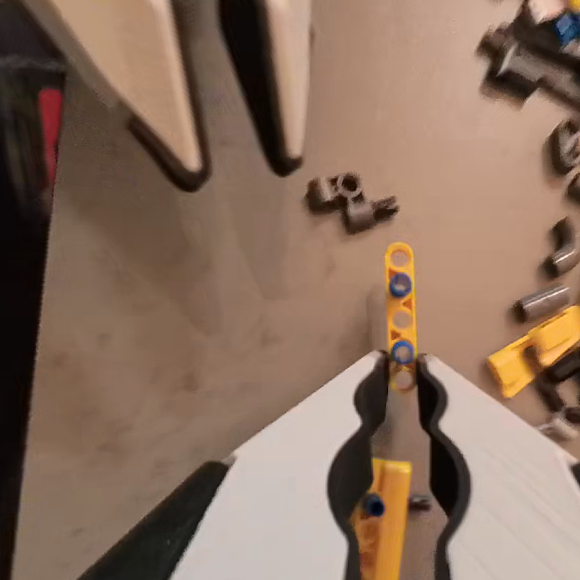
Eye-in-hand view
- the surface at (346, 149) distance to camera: 18.2 centimetres.
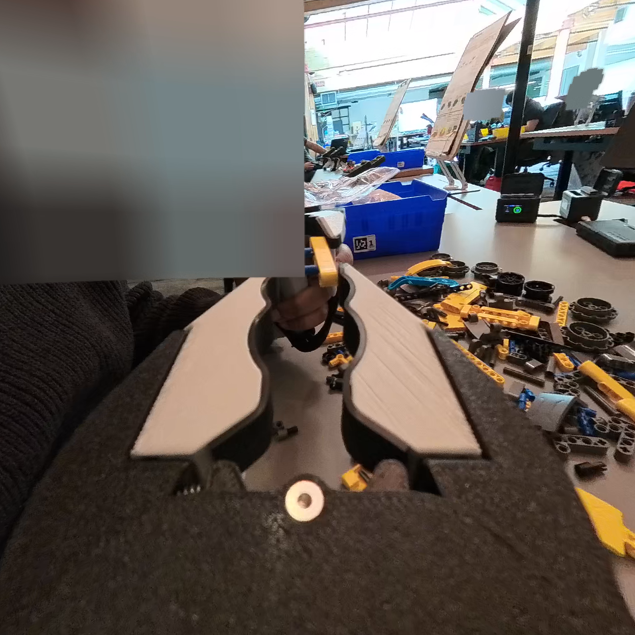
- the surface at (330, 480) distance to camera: 22.6 centimetres.
